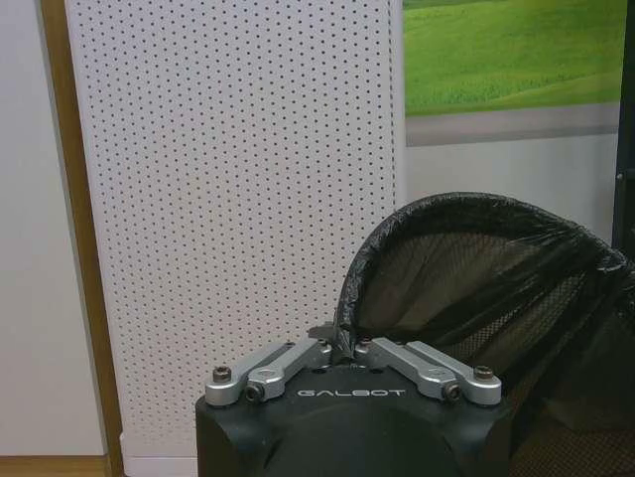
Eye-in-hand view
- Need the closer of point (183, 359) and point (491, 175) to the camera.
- point (183, 359)
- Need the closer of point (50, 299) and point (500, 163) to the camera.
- point (50, 299)
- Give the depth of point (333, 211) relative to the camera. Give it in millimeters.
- 650 millimeters
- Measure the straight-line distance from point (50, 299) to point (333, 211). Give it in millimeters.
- 572 millimeters
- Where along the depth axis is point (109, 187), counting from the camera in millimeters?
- 673 millimeters
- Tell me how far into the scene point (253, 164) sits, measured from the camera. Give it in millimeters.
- 648 millimeters
